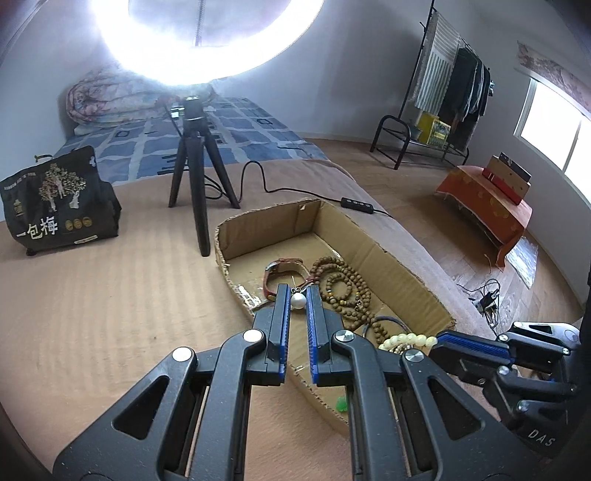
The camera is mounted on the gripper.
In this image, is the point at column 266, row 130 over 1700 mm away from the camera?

nope

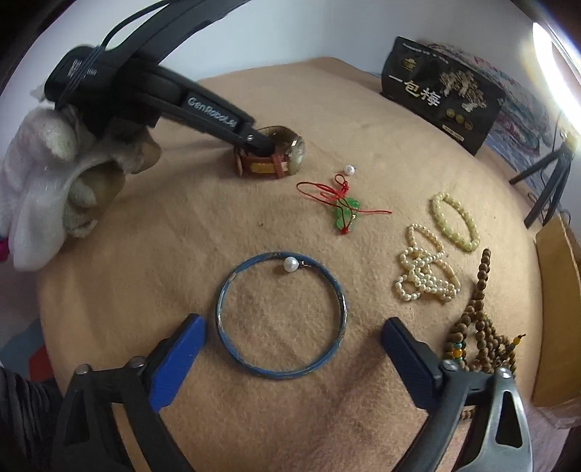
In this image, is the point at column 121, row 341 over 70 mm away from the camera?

yep

